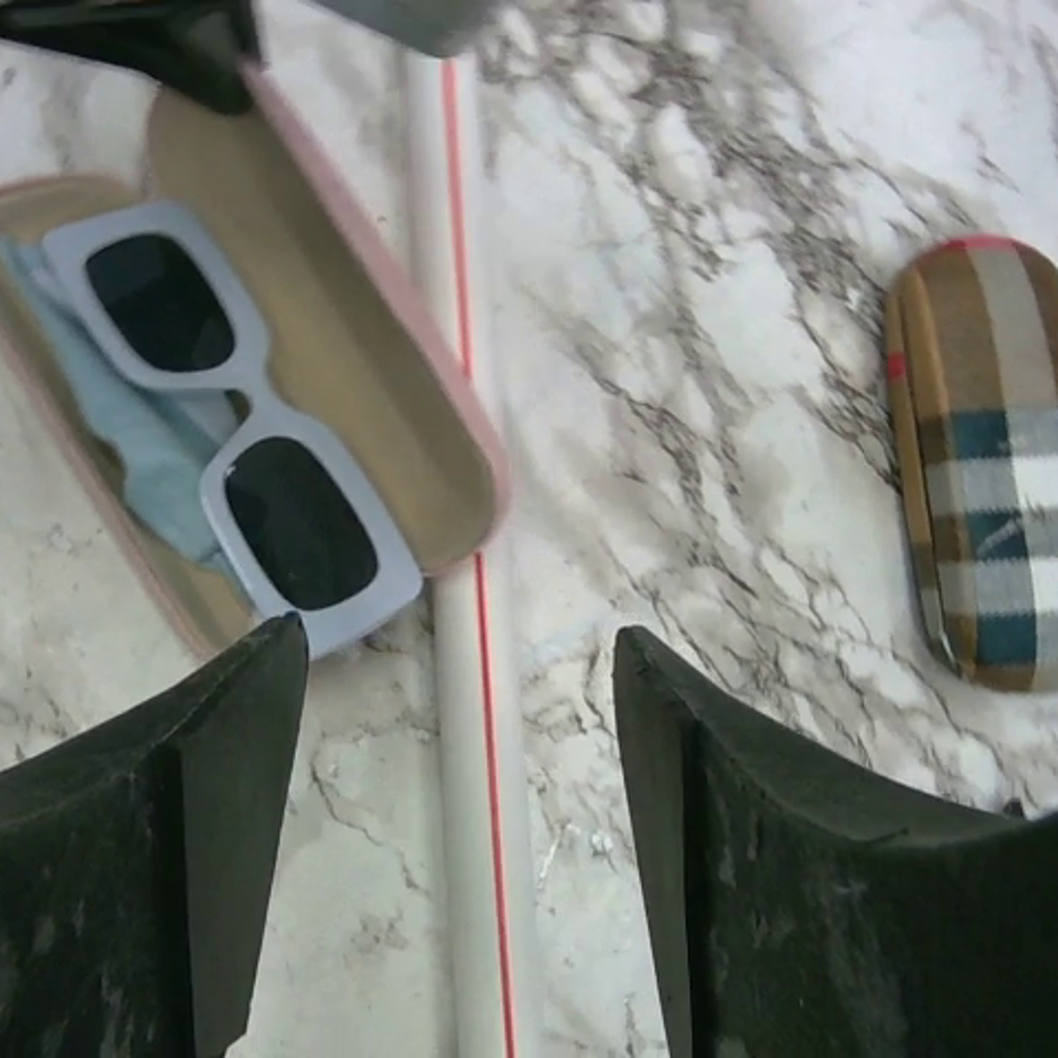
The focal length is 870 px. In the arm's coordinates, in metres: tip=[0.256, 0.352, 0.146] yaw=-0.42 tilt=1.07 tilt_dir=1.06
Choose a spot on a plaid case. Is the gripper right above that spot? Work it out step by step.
Plaid case: at (1008, 508)
Spot straight below the gripper: (409, 674)
Offset right in the image: about 0.191 m
Offset up in the image: about 0.051 m
Image right, in the arm's axes = (cos(yaw), sin(yaw)) = (cos(-0.42), sin(-0.42)) = (0.913, -0.408)
Image up, in the arm's axes = (-sin(yaw), cos(yaw)) = (0.408, 0.913)
Move = offset right * image right + offset up * image up = 0.191 * (0.913, -0.408) + 0.051 * (0.408, 0.913) = (0.195, -0.031) m
Target = tip + move = (0.256, 0.352) + (0.195, -0.031) = (0.451, 0.321) m
Distance to move = sqrt(0.195^2 + (-0.031)^2) = 0.197 m
Lined up (within 0.02 m)? 0.197 >= 0.02, so no
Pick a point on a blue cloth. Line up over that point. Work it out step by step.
Blue cloth: at (166, 435)
Spot straight below the gripper: (409, 674)
Offset right in the image: about -0.070 m
Offset up in the image: about 0.064 m
Image right, in the arm's axes = (cos(yaw), sin(yaw)) = (cos(-0.42), sin(-0.42)) = (0.913, -0.408)
Image up, in the arm's axes = (-sin(yaw), cos(yaw)) = (0.408, 0.913)
Move = offset right * image right + offset up * image up = -0.070 * (0.913, -0.408) + 0.064 * (0.408, 0.913) = (-0.038, 0.087) m
Target = tip + move = (0.256, 0.352) + (-0.038, 0.087) = (0.218, 0.439) m
Distance to move = sqrt((-0.038)^2 + 0.087^2) = 0.095 m
Lined up before the move (within 0.02 m)? 0.095 >= 0.02, so no
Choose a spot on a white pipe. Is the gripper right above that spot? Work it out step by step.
White pipe: at (490, 898)
Spot straight below the gripper: (409, 674)
Offset right in the image: about 0.022 m
Offset up in the image: about -0.064 m
Image right, in the arm's axes = (cos(yaw), sin(yaw)) = (cos(-0.42), sin(-0.42)) = (0.913, -0.408)
Image up, in the arm's axes = (-sin(yaw), cos(yaw)) = (0.408, 0.913)
Move = offset right * image right + offset up * image up = 0.022 * (0.913, -0.408) + (-0.064) * (0.408, 0.913) = (-0.006, -0.067) m
Target = tip + move = (0.256, 0.352) + (-0.006, -0.067) = (0.250, 0.285) m
Distance to move = sqrt((-0.006)^2 + (-0.067)^2) = 0.067 m
Lined up (within 0.02 m)? 0.067 >= 0.02, so no
